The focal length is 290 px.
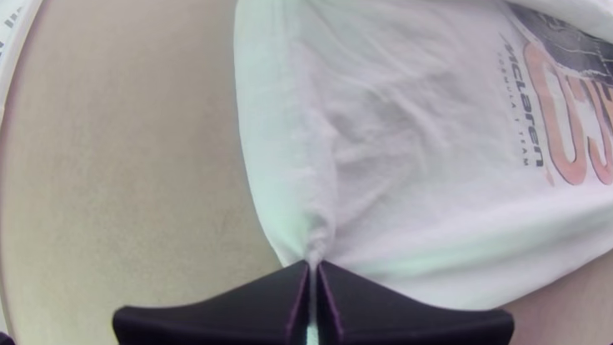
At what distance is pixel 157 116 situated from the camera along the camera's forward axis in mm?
136

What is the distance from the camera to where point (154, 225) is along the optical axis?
12.6 cm

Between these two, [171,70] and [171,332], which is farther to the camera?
[171,70]

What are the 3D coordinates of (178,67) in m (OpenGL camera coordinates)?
(-0.071, 0.059, -0.141)

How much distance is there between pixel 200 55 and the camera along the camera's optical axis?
14.4 centimetres

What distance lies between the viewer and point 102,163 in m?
0.129

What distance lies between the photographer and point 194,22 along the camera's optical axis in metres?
0.147

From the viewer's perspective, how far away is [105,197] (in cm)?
12.6

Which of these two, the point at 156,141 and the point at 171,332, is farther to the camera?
the point at 156,141

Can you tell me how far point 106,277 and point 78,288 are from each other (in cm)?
2.5

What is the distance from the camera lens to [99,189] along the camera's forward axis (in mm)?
127

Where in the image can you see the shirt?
(415,130)

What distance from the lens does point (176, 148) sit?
0.440ft

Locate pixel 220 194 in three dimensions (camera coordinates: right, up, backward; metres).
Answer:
(-0.041, -0.010, -0.132)

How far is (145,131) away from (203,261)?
0.074 meters

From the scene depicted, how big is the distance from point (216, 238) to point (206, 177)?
3.0 cm

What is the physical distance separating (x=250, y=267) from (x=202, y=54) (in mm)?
116
